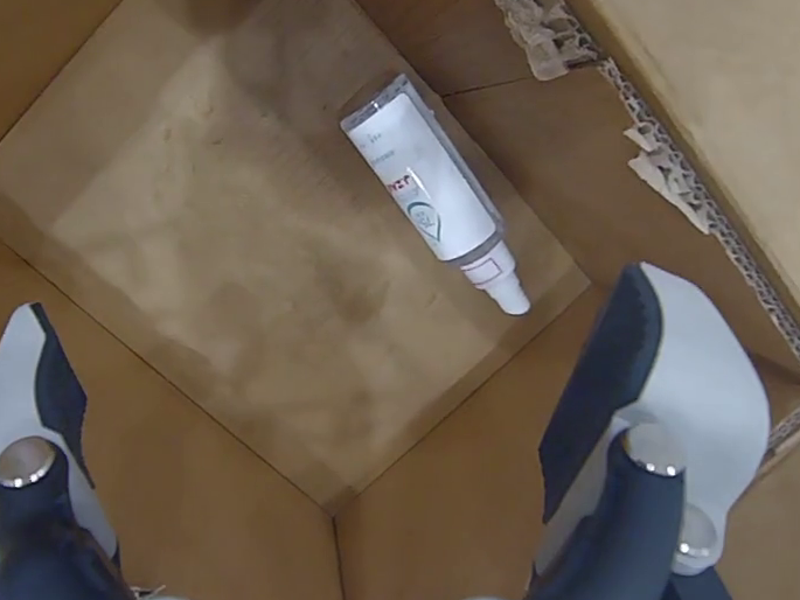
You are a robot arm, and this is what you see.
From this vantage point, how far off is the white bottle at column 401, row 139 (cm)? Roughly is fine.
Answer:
27 centimetres
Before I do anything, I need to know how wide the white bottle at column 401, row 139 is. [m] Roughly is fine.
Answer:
0.04 metres
